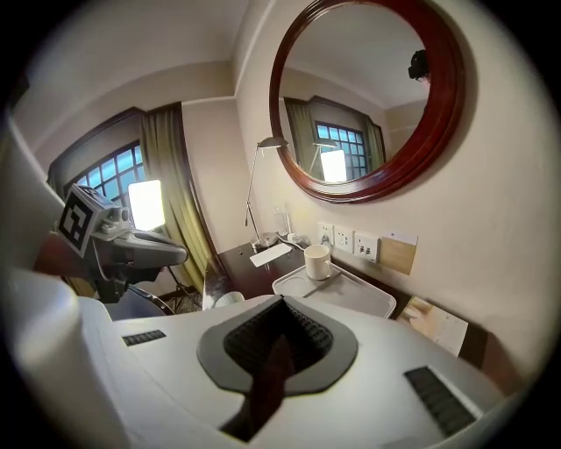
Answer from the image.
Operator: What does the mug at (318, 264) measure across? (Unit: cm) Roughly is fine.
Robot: About 8 centimetres, judging by the image.
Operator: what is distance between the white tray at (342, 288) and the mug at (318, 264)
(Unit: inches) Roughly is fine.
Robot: I get 4 inches.
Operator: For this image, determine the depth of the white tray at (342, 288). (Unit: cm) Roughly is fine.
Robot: Depth: 35 centimetres.
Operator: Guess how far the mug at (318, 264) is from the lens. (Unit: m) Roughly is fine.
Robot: Roughly 0.38 metres.
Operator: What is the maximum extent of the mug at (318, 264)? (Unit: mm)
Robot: Estimated 117 millimetres.
